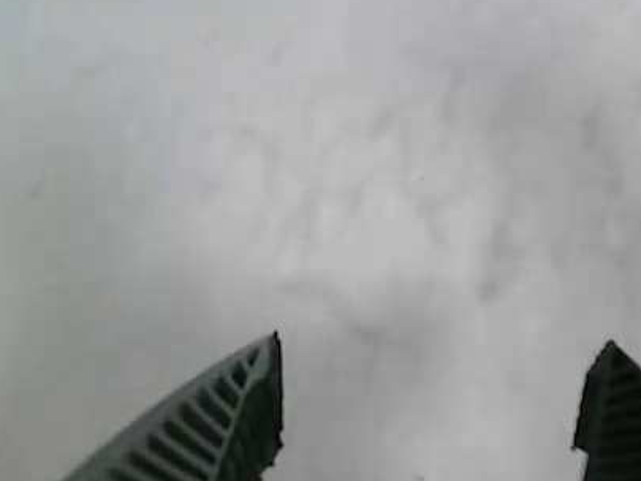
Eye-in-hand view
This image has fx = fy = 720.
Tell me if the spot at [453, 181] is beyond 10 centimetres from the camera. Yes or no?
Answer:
yes
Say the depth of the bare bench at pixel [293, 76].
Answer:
I'd say 17.9 centimetres.
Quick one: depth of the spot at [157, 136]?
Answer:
Close to 17.8 centimetres.
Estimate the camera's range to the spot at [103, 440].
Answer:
About 15.7 centimetres from the camera.
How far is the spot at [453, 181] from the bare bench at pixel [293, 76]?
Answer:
They're about 4.8 centimetres apart.
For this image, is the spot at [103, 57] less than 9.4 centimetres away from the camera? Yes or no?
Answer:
no
